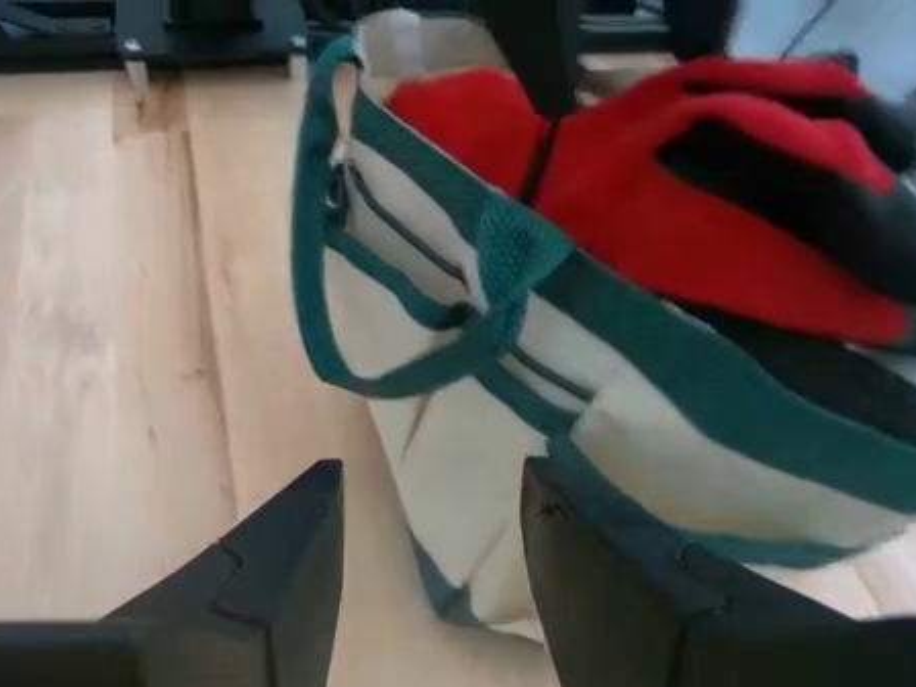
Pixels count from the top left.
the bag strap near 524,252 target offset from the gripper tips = 0.025m right, then 0.027m up, then 0.060m forward
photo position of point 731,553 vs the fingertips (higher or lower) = lower
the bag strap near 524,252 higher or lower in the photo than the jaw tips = higher
